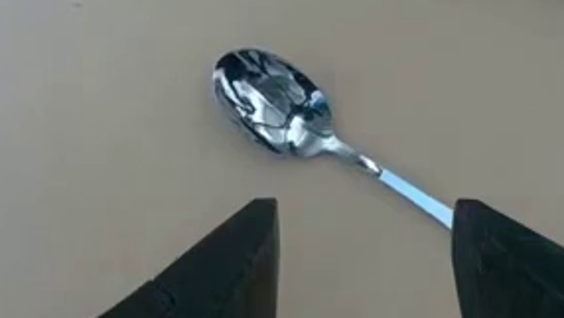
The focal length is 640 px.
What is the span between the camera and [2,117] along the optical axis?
269mm

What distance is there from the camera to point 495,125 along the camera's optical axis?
279mm

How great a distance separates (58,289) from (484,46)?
20.9cm

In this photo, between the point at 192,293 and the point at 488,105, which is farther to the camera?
the point at 488,105

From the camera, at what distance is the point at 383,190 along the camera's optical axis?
274mm

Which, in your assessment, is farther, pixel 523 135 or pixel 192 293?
pixel 523 135

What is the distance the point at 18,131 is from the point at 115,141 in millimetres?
40

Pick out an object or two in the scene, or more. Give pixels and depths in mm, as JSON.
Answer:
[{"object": "bowl", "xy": [273, 105], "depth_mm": 259}]

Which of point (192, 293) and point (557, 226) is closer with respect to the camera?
point (192, 293)

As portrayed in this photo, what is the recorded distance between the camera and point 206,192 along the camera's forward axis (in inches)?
10.63

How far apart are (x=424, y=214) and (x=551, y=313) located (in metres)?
0.206

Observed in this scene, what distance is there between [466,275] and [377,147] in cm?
18.0

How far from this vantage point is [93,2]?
0.909 feet

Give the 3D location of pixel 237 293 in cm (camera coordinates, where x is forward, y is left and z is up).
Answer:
(7.2, 0.5, -1.5)

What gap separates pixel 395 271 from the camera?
0.272 m

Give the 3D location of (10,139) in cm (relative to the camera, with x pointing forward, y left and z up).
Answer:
(26.8, 11.2, 0.9)

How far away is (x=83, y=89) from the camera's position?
0.272 meters

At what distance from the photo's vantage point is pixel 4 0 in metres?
0.275
